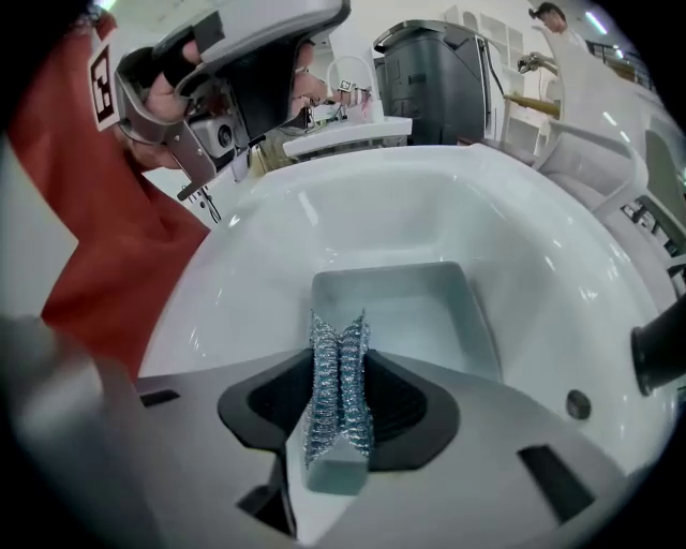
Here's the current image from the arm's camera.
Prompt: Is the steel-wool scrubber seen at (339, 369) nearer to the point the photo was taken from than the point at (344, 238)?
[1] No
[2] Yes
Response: 2

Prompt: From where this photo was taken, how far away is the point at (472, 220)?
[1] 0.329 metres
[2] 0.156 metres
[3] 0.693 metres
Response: 2

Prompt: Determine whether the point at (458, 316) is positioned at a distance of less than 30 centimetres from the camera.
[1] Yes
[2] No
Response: 1

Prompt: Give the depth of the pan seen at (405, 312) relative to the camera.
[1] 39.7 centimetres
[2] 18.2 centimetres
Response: 2

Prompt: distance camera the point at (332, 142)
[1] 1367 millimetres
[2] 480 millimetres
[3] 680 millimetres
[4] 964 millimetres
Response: 2

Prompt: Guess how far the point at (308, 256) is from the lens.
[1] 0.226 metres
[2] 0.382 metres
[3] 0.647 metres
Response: 1

